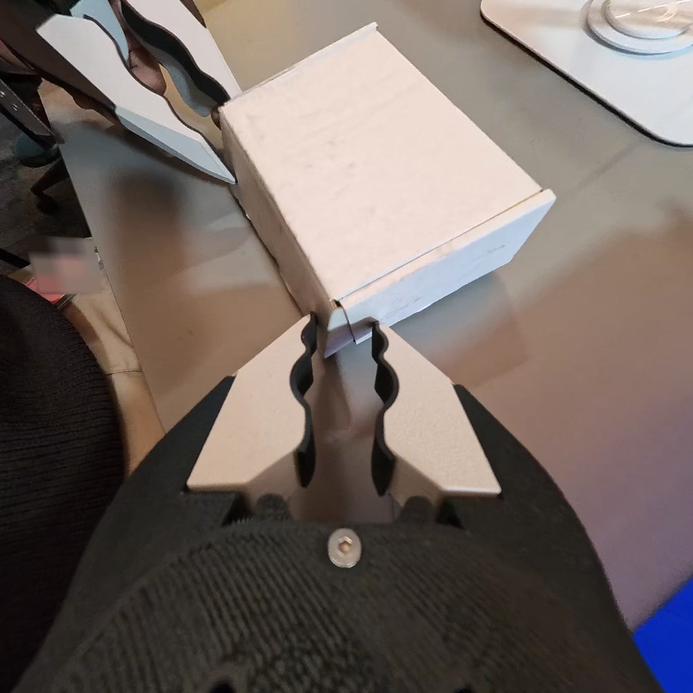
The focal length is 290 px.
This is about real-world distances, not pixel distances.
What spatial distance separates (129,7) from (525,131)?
0.260 meters

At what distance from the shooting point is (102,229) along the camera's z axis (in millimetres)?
221

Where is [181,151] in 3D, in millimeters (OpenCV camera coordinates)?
(-101, -119, 177)

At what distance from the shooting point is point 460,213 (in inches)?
5.10

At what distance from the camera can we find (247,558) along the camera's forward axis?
0.048 m

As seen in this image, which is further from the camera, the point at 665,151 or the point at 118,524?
the point at 665,151

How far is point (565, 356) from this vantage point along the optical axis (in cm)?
16.6

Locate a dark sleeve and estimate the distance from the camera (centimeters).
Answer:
[45, 412], 20.3 centimeters

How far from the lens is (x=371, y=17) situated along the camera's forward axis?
0.902 feet

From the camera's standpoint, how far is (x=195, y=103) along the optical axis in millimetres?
213

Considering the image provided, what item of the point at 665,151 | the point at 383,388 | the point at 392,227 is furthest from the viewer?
the point at 665,151

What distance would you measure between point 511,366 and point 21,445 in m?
0.305

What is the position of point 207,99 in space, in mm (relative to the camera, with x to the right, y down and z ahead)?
(-97, -173, 203)

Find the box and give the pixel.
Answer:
(375, 169)

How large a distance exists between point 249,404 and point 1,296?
0.316 metres

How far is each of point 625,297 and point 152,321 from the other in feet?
0.973

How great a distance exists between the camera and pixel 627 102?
0.214 meters

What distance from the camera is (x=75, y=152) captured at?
0.817ft

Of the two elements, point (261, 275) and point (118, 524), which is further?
point (261, 275)
